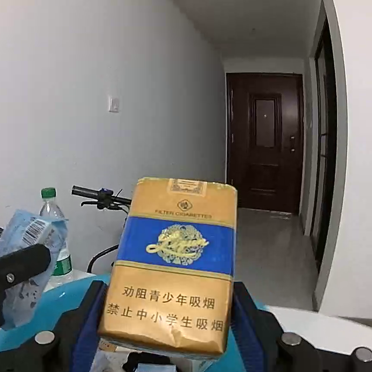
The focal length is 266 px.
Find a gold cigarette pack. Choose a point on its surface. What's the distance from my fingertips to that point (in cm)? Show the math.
Where the fingertips would meet: at (166, 290), depth ≈ 12.9 cm
Gold cigarette pack: at (172, 267), depth ≈ 10.6 cm
Ahead = object depth - fingertip depth = 10.6 - 12.9 = -2.3 cm
Right of the fingertips ≈ 0.2 cm
Down from the fingertips ≈ -1.7 cm
Distance = sqrt(ahead^2 + right^2 + down^2) = sqrt((-2.3)^2 + 0.2^2 + (-1.7)^2) = 2.9 cm
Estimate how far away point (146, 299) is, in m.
0.100
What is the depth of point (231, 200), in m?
0.119
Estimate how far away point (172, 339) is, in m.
0.090
